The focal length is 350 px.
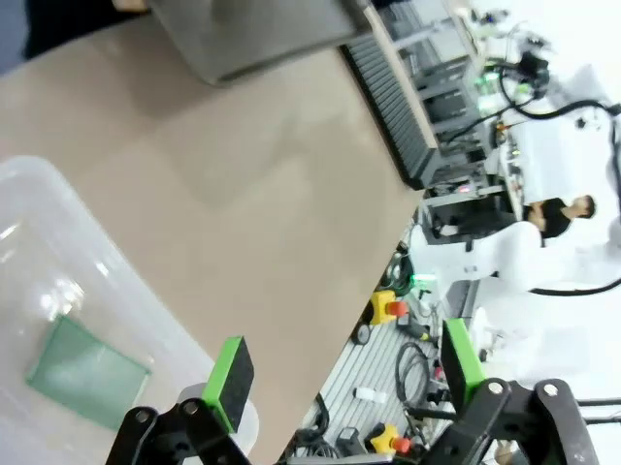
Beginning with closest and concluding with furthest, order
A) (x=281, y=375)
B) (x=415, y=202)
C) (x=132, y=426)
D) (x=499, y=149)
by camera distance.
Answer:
(x=132, y=426), (x=281, y=375), (x=415, y=202), (x=499, y=149)

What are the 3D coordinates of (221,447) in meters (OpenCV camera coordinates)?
(-0.024, 0.056, 0.080)

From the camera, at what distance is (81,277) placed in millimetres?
297

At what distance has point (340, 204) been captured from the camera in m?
0.62

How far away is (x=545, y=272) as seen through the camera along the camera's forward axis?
2.540 ft

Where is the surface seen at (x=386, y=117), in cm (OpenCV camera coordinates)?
(17.1, -27.1, 75.3)

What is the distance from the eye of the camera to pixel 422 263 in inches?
40.08

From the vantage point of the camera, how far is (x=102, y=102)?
32.4 centimetres

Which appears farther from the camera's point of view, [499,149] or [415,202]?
[499,149]

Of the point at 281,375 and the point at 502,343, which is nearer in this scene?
the point at 281,375

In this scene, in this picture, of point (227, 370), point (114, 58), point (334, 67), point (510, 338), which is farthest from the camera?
point (510, 338)

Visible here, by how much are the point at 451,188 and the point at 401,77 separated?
7.467 feet

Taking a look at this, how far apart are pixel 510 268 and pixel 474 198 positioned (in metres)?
2.23

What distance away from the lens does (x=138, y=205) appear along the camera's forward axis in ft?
1.16

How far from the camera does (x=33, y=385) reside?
24.0 cm

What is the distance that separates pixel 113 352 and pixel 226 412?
282 mm

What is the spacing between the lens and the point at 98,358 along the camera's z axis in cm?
29.7

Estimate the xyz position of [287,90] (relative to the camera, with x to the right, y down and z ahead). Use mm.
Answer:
(-39, -245, 551)

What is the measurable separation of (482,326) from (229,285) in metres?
1.21

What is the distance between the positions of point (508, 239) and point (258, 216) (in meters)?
0.73

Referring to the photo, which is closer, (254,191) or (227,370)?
(227,370)

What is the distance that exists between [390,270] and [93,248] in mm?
820

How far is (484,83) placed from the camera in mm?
2376
